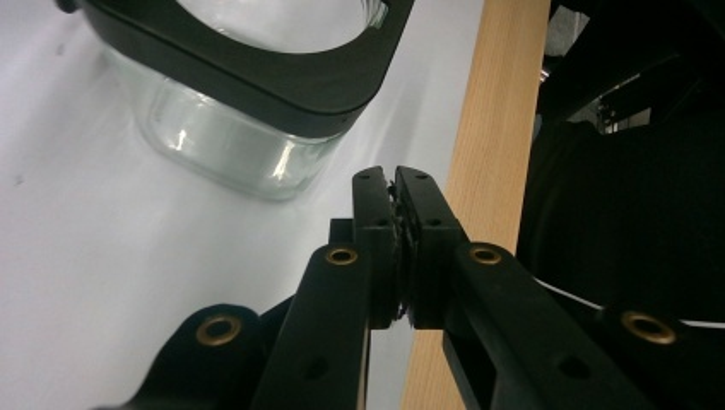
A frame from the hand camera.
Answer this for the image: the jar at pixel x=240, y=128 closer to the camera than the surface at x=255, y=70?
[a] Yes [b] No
[b] No

